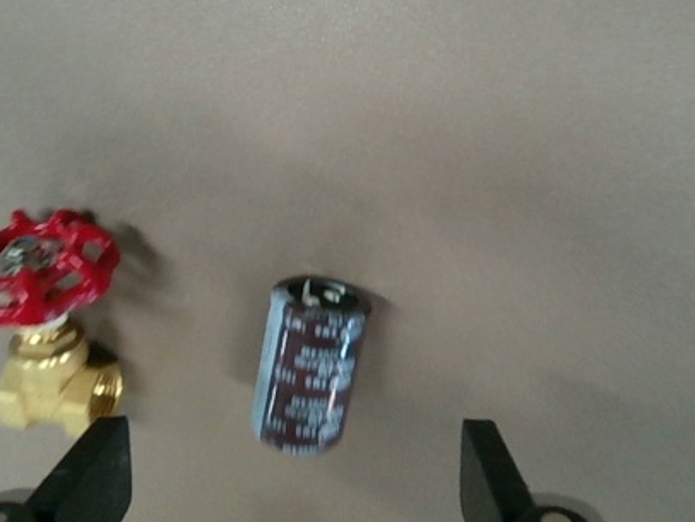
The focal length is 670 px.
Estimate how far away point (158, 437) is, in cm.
23.7
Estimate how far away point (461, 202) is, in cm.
19.8
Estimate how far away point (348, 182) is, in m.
0.20
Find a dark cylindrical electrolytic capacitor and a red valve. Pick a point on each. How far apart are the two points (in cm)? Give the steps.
Dark cylindrical electrolytic capacitor: at (317, 320), depth ≈ 18.6 cm
Red valve: at (31, 272), depth ≈ 18.5 cm
Difference across the image ≈ 8.1 cm
Depth difference = 18.6 − 18.5 = 0.1 cm
Total distance = √(difference across the image² + depth difference²) = √(8.1² + 0.1²) = 8.1 cm
